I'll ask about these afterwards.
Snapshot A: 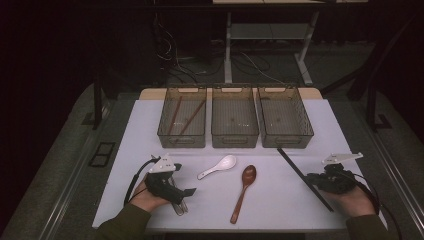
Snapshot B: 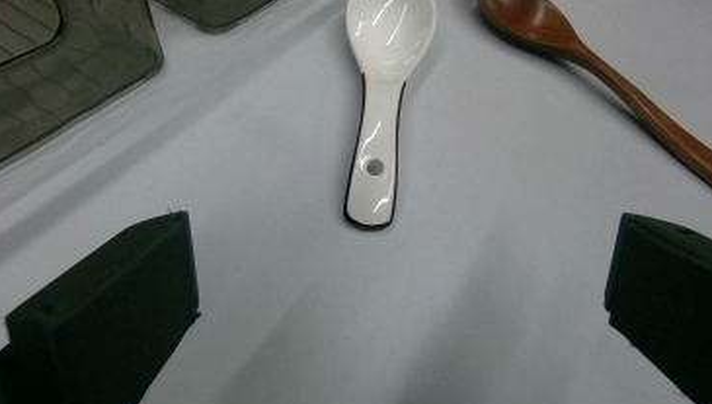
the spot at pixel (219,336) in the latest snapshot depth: 0.121 meters
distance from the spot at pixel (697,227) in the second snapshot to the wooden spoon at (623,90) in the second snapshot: 0.069 meters
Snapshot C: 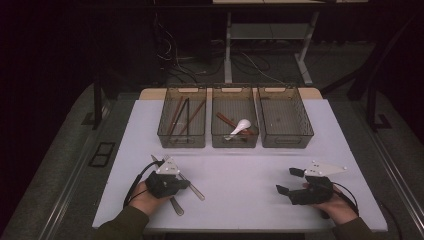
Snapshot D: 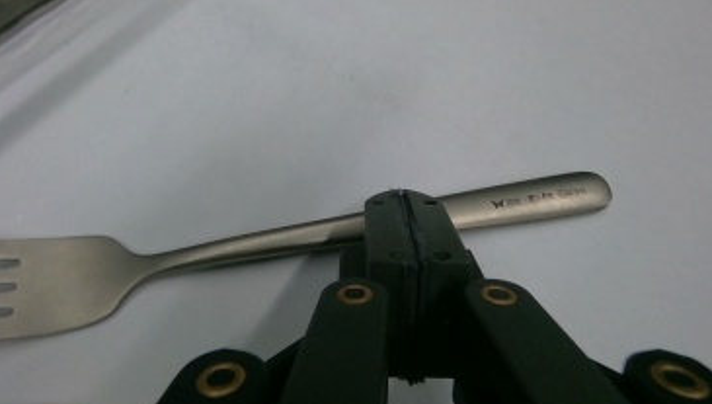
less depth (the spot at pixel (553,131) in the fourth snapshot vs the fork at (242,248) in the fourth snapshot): The fork at (242,248) in the fourth snapshot
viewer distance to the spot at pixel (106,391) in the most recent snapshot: 0.095 meters
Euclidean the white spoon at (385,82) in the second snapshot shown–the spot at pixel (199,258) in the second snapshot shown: 0.098 meters
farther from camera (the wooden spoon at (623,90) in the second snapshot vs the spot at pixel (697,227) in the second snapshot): The wooden spoon at (623,90) in the second snapshot
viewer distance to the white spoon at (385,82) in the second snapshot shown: 0.172 meters
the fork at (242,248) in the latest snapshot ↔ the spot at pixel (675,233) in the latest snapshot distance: 0.122 meters
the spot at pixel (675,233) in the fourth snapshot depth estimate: 0.120 meters
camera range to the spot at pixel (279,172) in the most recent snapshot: 0.120 meters
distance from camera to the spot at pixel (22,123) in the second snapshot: 0.143 meters
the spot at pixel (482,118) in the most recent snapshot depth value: 0.133 meters
